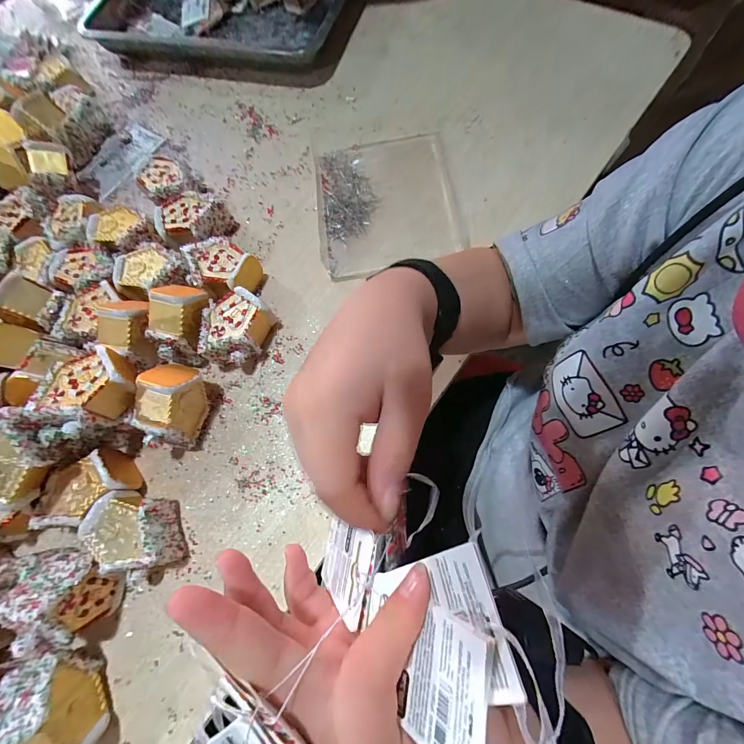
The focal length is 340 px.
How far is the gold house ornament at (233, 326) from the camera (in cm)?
38.4
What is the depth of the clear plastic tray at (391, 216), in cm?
44.7
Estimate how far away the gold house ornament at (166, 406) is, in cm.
35.2
